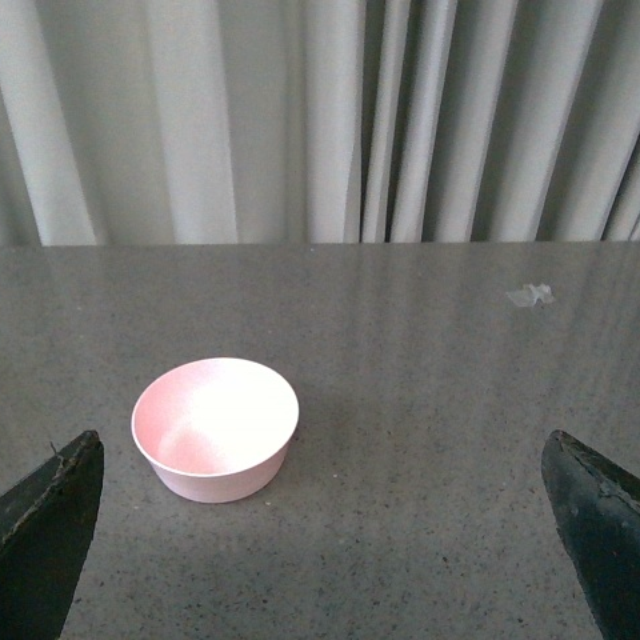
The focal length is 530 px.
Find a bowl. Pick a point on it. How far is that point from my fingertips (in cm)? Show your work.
Where the fingertips would meet: at (320, 445), depth ≈ 10.0 cm
Bowl: at (215, 428), depth ≈ 41.9 cm
Forward = object depth - fingertip depth = 41.9 - 10.0 = 31.9 cm
Right of the fingertips ≈ -5.8 cm
Down from the fingertips ≈ 5.8 cm
Straight-line distance = sqrt(forward^2 + right^2 + down^2) = sqrt(31.9^2 + (-5.8)^2 + 5.8^2) = 32.9 cm
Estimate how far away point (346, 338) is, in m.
0.528
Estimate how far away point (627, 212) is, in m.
0.681
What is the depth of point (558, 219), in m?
0.712
